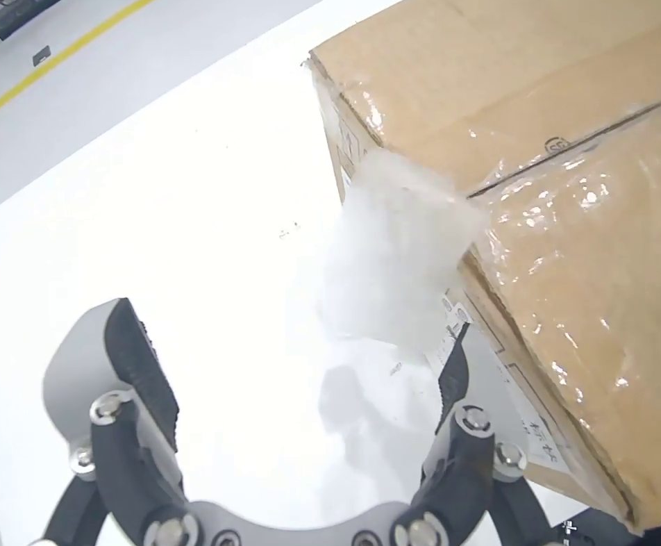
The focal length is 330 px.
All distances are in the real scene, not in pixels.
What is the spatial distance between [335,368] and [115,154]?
388mm

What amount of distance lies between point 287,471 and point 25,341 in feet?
1.10

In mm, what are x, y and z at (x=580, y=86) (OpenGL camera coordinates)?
(106, 79, -151)

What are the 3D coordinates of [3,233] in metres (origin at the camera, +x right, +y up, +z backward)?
(-0.438, 0.058, -0.396)

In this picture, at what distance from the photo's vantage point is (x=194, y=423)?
0.28 meters

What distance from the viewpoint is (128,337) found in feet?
0.30

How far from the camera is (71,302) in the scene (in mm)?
341

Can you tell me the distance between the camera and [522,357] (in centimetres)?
11.8

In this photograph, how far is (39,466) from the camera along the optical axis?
0.905 ft

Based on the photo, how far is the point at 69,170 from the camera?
16.38 inches

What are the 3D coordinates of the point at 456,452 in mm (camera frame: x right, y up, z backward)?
(30, -42, -75)

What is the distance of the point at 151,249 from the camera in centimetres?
35.3

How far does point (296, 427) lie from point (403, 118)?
0.768 feet

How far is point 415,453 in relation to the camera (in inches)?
9.77

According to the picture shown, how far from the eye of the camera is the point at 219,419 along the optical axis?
0.28m

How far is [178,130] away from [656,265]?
0.45 metres

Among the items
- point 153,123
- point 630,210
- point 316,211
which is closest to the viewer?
point 630,210

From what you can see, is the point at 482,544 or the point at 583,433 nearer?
the point at 583,433

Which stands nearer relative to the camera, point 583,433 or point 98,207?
point 583,433

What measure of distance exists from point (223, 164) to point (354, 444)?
0.32 m

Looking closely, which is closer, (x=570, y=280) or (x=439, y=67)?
(x=570, y=280)

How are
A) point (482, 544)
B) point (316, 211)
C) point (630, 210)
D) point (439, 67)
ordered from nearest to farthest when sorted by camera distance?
1. point (630, 210)
2. point (439, 67)
3. point (482, 544)
4. point (316, 211)

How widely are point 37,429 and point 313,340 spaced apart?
306 mm
